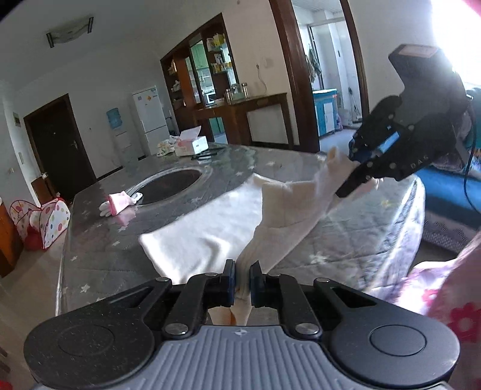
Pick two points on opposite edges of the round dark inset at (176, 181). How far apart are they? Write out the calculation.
Actual span ≈ 19.0 cm
Endpoints: (142, 196), (200, 171)
Apparent span = √((200 - 142)² + (196 - 171)²) = 63 px
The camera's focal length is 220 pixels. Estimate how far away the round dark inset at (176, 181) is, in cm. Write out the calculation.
Depth = focal length × actual span / apparent span = 220 × 19.0 / 63 = 66.3 cm
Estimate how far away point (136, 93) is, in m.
3.320
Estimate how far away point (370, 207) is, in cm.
32.5
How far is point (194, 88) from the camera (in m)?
3.886
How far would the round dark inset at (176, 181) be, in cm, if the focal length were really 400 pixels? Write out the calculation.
Depth = focal length × actual span / apparent span = 400 × 19.0 / 63 = 120.6 cm
